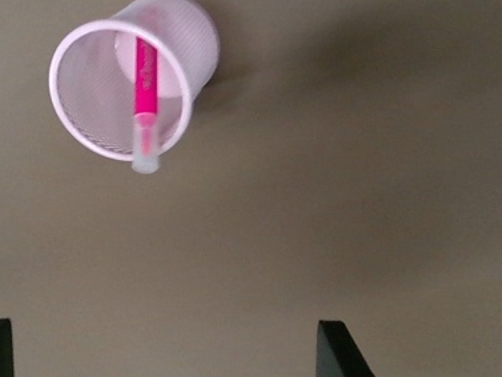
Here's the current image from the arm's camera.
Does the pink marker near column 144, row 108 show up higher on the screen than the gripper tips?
yes

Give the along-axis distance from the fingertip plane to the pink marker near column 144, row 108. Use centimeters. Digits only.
14.9

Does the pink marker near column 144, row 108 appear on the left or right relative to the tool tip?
left

